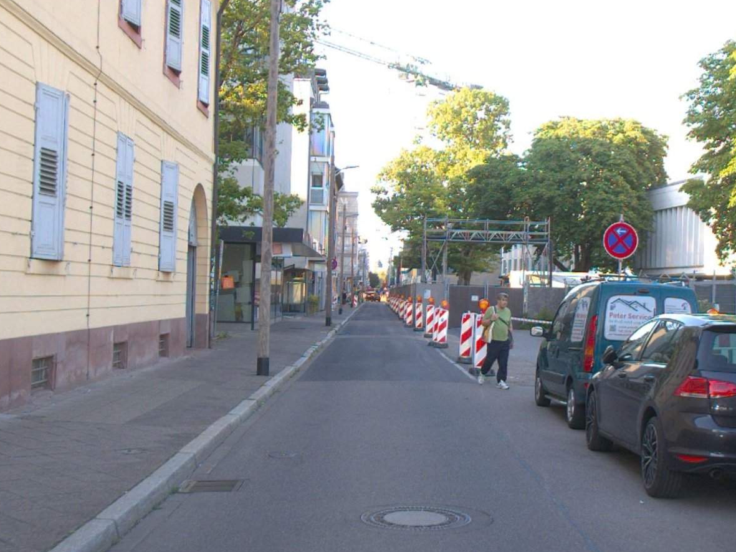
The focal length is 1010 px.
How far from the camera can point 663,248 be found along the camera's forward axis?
236ft

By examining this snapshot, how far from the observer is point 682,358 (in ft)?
26.1

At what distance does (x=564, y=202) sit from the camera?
228 feet

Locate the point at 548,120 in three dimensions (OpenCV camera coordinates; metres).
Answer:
(13.78, -11.29, 76.43)

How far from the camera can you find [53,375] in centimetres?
1325

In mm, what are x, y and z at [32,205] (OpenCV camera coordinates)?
(-4018, -803, 12183)

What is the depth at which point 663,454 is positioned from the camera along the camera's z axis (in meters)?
7.72

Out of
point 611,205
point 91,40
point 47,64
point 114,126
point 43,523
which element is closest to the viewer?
point 43,523

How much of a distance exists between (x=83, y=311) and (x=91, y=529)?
8.63 m

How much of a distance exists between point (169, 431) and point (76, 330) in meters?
4.13

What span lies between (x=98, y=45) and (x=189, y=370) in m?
6.01

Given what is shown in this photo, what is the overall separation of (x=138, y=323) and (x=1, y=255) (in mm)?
6508

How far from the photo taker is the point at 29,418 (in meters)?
11.0

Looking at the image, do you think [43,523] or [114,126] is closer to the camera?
[43,523]

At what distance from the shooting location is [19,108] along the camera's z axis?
38.4 ft

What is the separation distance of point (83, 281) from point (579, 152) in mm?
61300

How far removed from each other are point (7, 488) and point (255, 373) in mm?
11411

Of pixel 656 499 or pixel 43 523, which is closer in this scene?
pixel 43 523

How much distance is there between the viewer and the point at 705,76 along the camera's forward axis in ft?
147

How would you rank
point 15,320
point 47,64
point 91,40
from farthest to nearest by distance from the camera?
point 91,40 > point 47,64 > point 15,320

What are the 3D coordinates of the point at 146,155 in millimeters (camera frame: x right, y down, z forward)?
(-3922, -2038, 18016)

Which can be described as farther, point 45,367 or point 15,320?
point 45,367

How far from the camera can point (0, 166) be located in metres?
11.2
